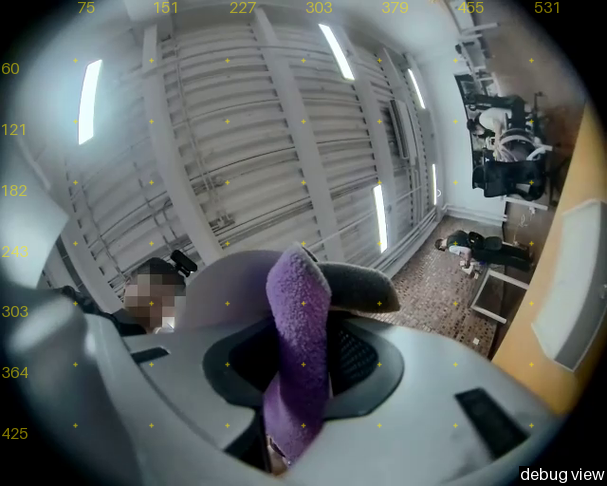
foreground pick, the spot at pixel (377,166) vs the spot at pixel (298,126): the spot at pixel (298,126)
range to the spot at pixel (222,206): 1.60 m
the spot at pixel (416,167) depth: 2.90 m
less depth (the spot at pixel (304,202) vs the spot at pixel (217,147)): the spot at pixel (217,147)
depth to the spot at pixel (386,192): 2.62 m
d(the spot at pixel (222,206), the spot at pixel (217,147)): 0.73 m
